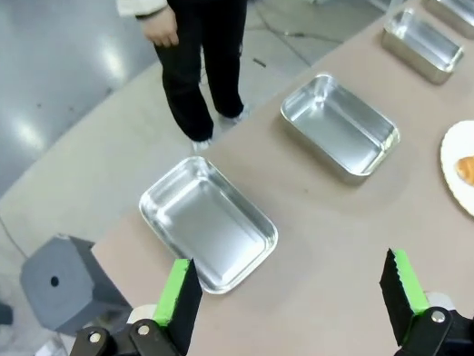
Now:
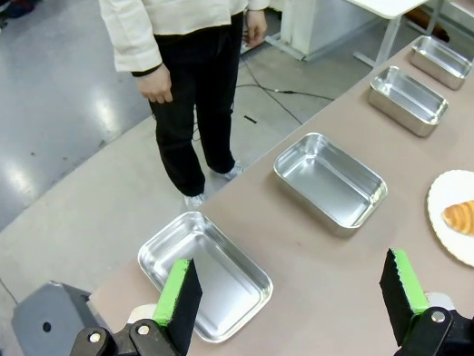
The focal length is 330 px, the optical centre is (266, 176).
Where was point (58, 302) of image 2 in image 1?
[65, 256]
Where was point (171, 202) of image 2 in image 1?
[179, 147]
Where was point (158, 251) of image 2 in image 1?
[160, 198]
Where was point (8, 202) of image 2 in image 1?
[16, 158]
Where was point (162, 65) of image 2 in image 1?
[167, 7]
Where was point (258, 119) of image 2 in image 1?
[267, 62]
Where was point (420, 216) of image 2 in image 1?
[433, 166]
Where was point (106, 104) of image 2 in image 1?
[113, 52]
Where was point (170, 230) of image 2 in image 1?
[172, 176]
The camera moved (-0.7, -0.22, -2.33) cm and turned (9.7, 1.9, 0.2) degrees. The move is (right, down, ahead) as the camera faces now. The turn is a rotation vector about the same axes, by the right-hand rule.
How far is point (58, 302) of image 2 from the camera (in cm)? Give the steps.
Match in image 1: (65, 256)
Lens distortion: too large to triangulate
Depth by eye ≈ 83.7 cm
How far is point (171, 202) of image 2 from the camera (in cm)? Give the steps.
Match in image 1: (179, 147)
Lens distortion: small
Without the rotation = (179, 147) rotated by (-9.7, -1.9, -0.2) degrees = (167, 203)
Disparity in x = 167 − 171 = -4 px, too small to triangulate
Depth by eye ≈ 159.3 cm
